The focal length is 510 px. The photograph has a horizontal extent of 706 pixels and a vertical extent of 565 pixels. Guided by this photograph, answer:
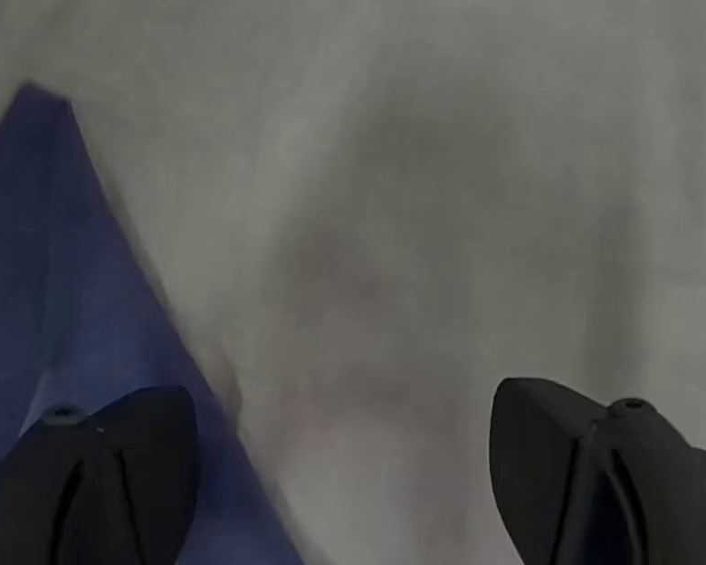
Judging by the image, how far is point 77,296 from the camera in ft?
0.43

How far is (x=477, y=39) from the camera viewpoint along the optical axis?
16.3 cm

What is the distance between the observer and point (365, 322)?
0.14 metres

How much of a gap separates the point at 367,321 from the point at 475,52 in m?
0.10

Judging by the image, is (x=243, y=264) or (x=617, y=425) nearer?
(x=617, y=425)

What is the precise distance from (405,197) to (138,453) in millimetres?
97

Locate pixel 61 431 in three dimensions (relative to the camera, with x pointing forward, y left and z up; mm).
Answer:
(84, 53, -30)

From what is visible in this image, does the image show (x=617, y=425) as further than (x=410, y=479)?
No

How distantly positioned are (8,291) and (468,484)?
0.449ft

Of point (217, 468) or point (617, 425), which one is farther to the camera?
point (217, 468)

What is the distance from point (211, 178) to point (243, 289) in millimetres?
35

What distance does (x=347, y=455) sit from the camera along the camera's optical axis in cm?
12.9

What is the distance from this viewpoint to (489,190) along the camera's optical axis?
0.15m

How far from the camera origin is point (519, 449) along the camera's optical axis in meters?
0.11

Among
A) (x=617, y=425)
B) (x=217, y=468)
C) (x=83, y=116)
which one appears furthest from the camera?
(x=83, y=116)

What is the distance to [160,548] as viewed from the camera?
0.10 metres

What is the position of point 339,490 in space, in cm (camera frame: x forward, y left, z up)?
(12.6, 0.3, -5.3)

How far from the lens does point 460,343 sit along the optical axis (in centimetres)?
13.6

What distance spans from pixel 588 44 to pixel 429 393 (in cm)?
13.7

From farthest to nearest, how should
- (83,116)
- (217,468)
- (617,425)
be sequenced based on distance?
(83,116) → (217,468) → (617,425)

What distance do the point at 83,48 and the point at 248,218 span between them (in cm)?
9.5

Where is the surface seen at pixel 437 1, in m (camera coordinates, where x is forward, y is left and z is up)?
(0.167, -0.032, 0.102)

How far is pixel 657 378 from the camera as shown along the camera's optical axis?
0.441 ft
